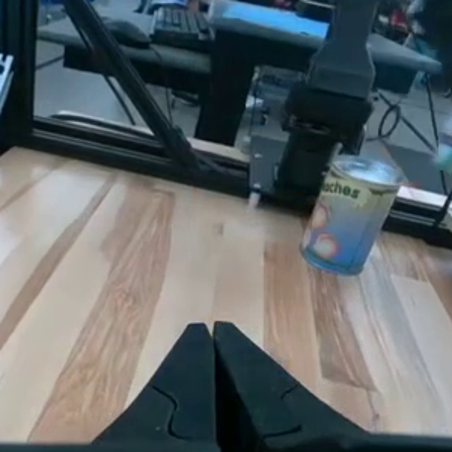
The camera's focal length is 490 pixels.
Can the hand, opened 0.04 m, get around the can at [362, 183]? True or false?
False
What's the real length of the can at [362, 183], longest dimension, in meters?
0.113 m
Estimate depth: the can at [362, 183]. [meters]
0.441 m
